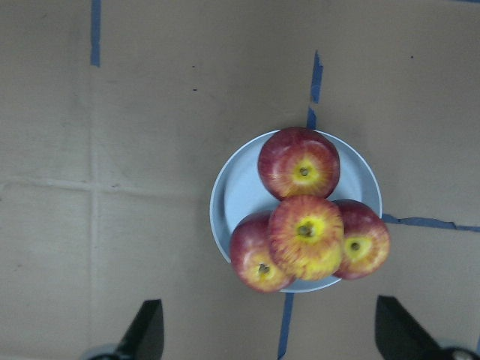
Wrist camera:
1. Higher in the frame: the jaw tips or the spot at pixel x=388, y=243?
The spot at pixel x=388, y=243 is higher in the frame.
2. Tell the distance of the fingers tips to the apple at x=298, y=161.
I'd put it at 16.7 cm.
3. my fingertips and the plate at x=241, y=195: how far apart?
Approximately 22.8 cm.
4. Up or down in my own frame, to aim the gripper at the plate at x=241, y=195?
Go up.
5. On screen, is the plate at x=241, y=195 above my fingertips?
Yes.
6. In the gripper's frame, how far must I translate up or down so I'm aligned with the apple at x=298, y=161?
Move 6.1 cm up.
